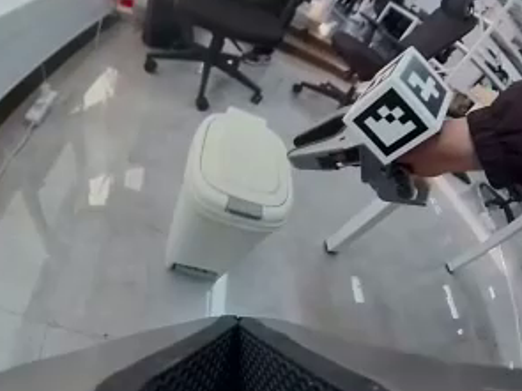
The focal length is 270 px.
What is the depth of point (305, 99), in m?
1.765
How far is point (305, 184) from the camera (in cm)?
119.6
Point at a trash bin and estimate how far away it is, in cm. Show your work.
Position in the image: (236, 195)
Edge pixels: (183, 183), (289, 209)
Span in the image = sqrt((289 - 183)^2 + (209 - 183)^2) = 109 px
Physical span: about 20.0 cm
Distance from the camera = focal length * physical span / span in the image = 270 * 20.0 / 109 = 49.5 cm
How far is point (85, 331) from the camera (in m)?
0.560
